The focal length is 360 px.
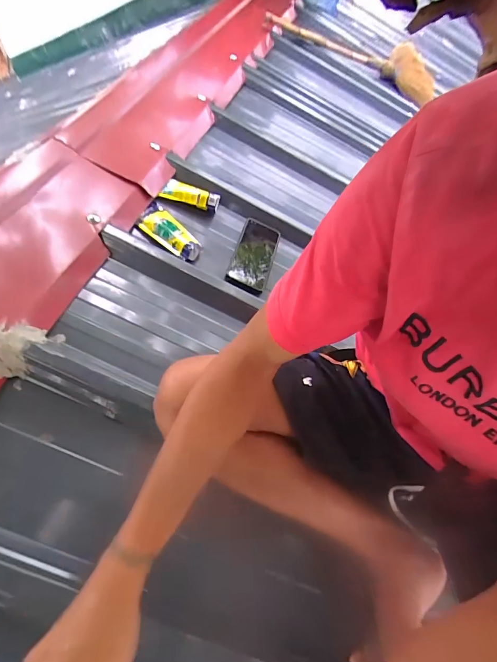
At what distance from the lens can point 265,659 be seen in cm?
42.6

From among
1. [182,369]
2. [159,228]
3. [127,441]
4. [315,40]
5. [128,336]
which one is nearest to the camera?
[182,369]

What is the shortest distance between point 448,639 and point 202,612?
0.903 feet

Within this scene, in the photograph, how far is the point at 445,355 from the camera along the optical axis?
301 millimetres

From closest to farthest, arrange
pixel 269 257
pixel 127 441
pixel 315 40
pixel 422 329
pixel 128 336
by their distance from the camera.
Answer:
pixel 422 329, pixel 127 441, pixel 128 336, pixel 269 257, pixel 315 40

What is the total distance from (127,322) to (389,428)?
44.3 centimetres

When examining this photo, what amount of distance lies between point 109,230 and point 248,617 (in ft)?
2.011

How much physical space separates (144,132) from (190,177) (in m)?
0.230

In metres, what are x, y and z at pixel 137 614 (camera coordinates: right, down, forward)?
(-0.086, 0.219, 0.278)

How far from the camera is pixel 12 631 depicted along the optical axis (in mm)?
363

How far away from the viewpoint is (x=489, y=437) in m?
0.315

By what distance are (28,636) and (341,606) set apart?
0.369 meters

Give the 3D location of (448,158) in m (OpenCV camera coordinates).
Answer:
(0.104, -0.089, 0.188)

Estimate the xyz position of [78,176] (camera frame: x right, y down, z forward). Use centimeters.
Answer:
(-30.7, -27.8, 65.2)

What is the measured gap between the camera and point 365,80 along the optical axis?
1357 millimetres

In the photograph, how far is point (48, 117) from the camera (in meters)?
1.137

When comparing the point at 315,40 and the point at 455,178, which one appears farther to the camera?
the point at 315,40

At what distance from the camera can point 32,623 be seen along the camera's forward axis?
1.206 ft

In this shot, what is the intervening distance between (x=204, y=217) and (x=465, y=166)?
0.618 metres

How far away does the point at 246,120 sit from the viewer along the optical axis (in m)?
0.968

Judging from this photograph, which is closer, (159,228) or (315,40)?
(159,228)

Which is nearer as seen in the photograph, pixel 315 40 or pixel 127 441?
pixel 127 441

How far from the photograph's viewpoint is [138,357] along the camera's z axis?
562mm
